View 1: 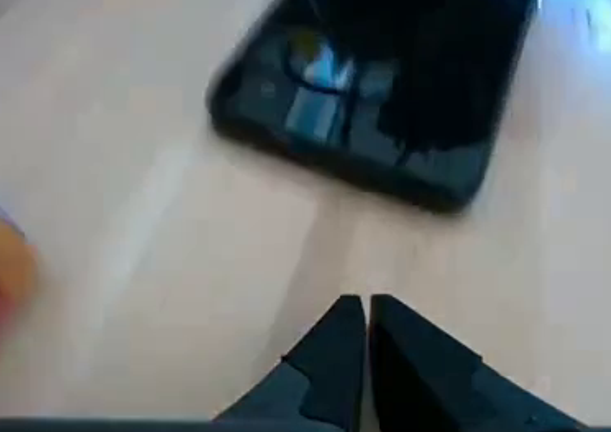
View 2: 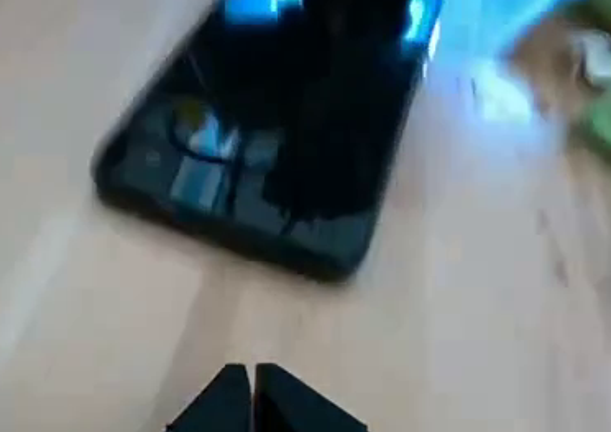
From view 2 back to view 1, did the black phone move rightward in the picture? yes
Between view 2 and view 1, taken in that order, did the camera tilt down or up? down
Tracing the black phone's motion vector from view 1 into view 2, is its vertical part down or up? down
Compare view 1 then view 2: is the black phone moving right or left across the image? left
